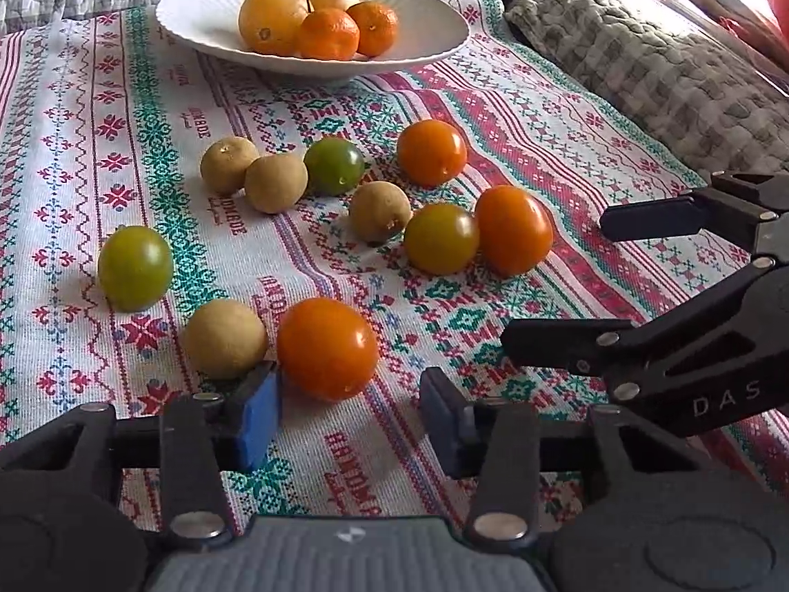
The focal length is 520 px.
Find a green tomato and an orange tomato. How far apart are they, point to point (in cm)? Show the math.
Green tomato: at (133, 263), depth: about 16.3 cm
Orange tomato: at (329, 357), depth: about 15.0 cm
Offset in the image plane: about 7.2 cm
Depth offset = 16.3 - 15.0 = 1.3 cm
Straight-line distance = sqrt(offset in the image plane^2 + depth offset^2) = sqrt(7.2^2 + 1.3^2) = 7.3 cm
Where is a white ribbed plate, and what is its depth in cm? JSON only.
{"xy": [198, 11], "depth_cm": 31.9}
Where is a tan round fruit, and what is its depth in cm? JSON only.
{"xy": [225, 341], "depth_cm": 15.1}
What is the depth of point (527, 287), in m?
0.209
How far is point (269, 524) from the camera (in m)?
0.062
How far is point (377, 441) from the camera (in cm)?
15.3
